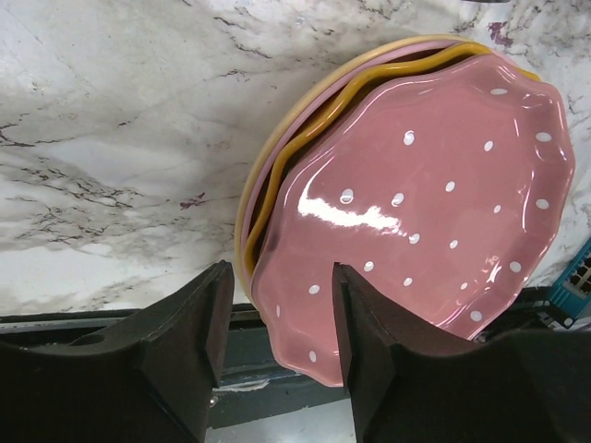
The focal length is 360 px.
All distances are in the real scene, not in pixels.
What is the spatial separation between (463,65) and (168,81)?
124mm

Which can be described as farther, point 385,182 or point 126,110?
point 385,182

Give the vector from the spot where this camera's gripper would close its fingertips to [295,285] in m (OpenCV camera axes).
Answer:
(0.005, 0.011, 0.035)

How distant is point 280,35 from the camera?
163mm

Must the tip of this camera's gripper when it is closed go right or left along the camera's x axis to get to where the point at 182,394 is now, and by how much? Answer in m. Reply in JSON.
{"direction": "left", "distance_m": 0.020}

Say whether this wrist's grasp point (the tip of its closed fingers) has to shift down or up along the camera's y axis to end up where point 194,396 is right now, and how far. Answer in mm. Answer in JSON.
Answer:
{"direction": "down", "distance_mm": 25}

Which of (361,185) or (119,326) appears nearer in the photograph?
(119,326)

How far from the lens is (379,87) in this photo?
14.3 cm

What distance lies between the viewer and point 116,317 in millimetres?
214

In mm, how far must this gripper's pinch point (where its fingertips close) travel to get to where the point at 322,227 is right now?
35

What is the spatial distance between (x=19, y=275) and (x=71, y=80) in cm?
10.1

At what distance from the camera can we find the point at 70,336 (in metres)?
0.206

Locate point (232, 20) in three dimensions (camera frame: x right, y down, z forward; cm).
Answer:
(-2.8, -8.7, 15.2)

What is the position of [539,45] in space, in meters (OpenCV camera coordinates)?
(0.156, -0.116, 0.231)

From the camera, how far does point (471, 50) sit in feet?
0.512

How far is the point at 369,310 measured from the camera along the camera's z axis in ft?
0.303

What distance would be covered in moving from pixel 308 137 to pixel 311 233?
0.152 feet

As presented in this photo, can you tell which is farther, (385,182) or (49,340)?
(49,340)

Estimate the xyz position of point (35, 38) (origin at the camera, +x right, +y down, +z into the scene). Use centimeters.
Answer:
(-9.5, -6.8, 13.0)

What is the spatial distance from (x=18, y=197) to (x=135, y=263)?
6.3 centimetres

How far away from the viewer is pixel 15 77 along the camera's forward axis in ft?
0.438

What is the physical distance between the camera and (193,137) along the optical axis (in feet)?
0.569

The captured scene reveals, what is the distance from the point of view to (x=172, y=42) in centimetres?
14.8

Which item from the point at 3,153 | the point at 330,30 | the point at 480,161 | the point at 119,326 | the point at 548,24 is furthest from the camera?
the point at 548,24

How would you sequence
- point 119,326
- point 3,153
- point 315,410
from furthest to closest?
point 315,410 → point 3,153 → point 119,326

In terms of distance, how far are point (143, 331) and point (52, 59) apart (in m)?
0.118

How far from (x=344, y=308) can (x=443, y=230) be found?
0.401ft
